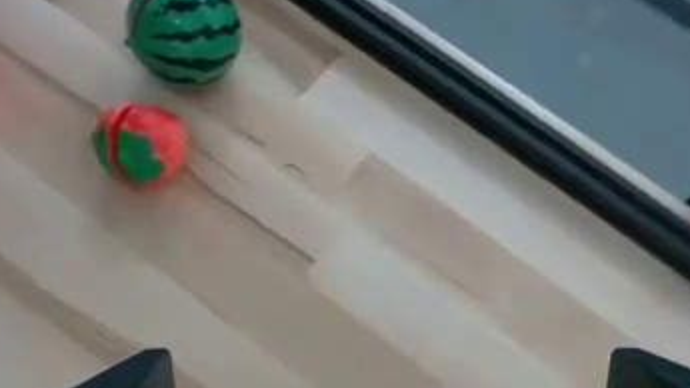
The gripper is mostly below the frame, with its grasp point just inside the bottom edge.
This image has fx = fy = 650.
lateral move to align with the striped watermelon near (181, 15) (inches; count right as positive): -3.9
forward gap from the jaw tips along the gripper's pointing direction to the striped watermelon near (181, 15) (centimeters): 26.8
